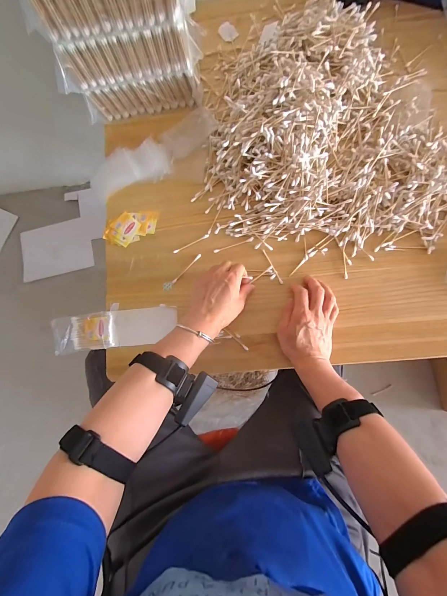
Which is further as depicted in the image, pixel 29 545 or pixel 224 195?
pixel 224 195

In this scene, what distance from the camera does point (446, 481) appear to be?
2.747 feet

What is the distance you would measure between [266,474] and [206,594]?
0.24m

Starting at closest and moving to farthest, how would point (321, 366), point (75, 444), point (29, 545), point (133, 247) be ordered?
1. point (29, 545)
2. point (75, 444)
3. point (321, 366)
4. point (133, 247)

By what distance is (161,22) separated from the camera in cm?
38.6

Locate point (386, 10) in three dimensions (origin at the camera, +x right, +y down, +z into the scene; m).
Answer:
(0.325, -0.574, 0.529)

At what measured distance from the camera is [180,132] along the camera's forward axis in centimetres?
51.9

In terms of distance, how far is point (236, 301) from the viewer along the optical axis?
406 mm

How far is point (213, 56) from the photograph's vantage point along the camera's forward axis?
54.0 cm

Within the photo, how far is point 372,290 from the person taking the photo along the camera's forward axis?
0.45m

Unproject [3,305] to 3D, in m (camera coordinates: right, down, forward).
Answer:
(-0.998, 0.032, 1.201)

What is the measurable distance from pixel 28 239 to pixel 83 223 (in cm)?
24.8

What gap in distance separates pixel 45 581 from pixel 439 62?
88.3cm

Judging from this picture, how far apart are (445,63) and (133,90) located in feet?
1.91

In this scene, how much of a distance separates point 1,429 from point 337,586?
133.5 cm

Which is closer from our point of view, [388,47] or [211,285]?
[211,285]

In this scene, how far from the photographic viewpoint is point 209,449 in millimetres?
460

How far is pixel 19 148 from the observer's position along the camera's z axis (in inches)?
52.23

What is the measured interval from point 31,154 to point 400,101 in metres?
1.64

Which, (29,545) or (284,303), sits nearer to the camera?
(29,545)

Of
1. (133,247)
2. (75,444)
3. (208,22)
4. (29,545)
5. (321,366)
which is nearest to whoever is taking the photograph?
(29,545)

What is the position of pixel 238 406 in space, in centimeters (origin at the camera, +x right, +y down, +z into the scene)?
(5.0, 35.7, 87.0)

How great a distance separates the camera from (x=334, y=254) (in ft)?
1.50
